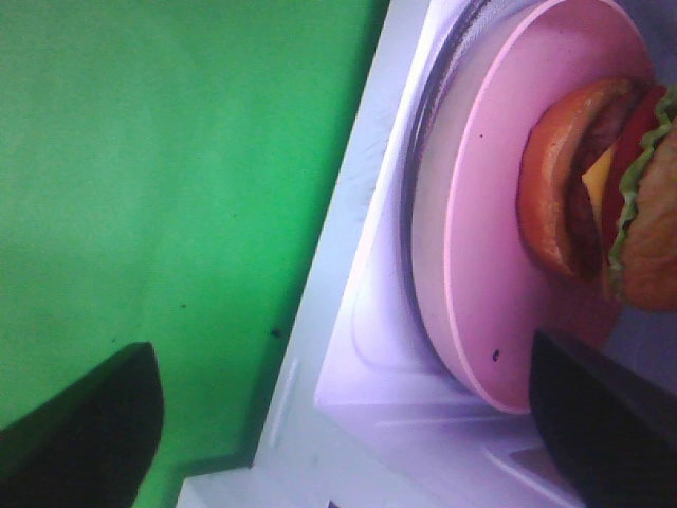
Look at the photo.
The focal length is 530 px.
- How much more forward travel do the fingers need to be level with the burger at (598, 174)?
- 16.4 centimetres
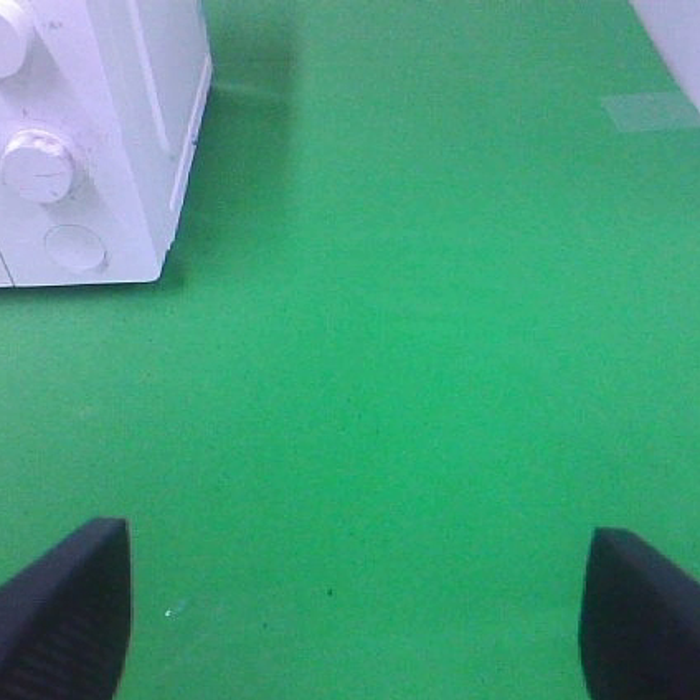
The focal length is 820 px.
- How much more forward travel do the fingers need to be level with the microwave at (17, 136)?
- 35.9 centimetres
